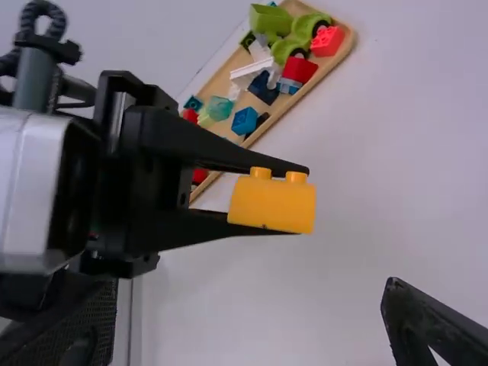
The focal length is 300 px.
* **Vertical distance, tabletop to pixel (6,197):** 0.238 m
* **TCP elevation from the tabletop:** 0.171 m
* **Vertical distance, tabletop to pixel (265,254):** 0.000 m
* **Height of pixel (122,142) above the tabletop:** 0.209 m
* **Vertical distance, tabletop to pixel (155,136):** 0.200 m
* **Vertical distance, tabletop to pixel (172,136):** 0.195 m
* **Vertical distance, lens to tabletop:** 0.243 m
